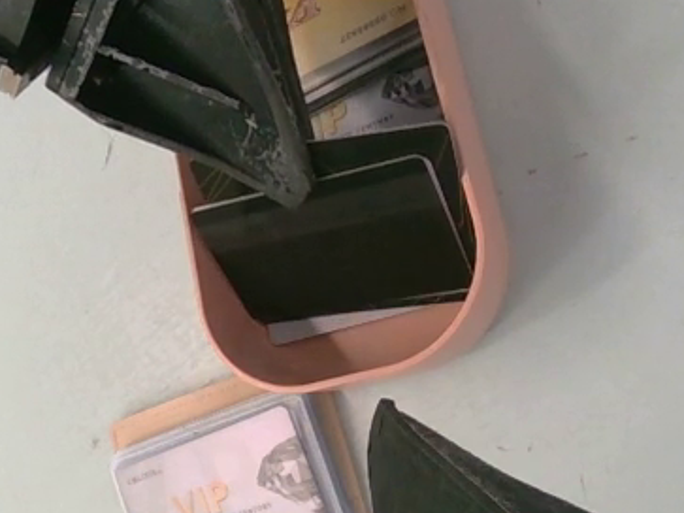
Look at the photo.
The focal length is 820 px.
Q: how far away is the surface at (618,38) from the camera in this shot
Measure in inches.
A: About 11.4 inches.
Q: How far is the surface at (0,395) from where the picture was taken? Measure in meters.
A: Roughly 0.380 meters from the viewpoint.
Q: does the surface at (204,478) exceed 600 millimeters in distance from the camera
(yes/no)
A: No
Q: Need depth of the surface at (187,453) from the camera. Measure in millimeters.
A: Roughly 313 millimeters.
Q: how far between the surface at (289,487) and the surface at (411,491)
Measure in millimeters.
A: Around 183 millimeters, point to point.
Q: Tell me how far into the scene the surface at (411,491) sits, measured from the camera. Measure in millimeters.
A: About 123 millimeters from the camera.
